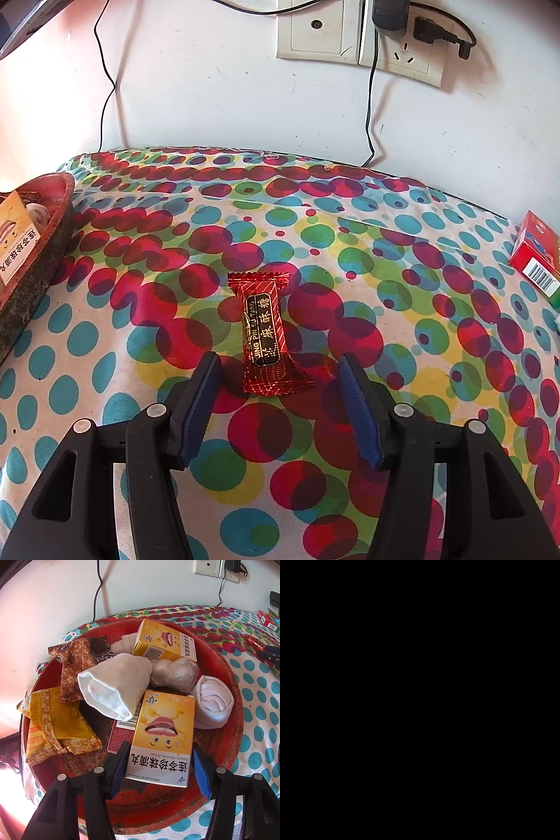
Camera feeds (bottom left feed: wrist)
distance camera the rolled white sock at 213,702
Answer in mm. approx. 122 millimetres
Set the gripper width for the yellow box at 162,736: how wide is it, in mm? approx. 49 millimetres
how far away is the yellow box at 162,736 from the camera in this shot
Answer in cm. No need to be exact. approx. 11 centimetres
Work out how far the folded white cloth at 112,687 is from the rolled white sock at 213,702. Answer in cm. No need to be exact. approx. 9 centimetres
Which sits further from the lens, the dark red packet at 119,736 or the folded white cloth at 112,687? the dark red packet
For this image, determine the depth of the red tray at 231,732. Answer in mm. approx. 128 millimetres
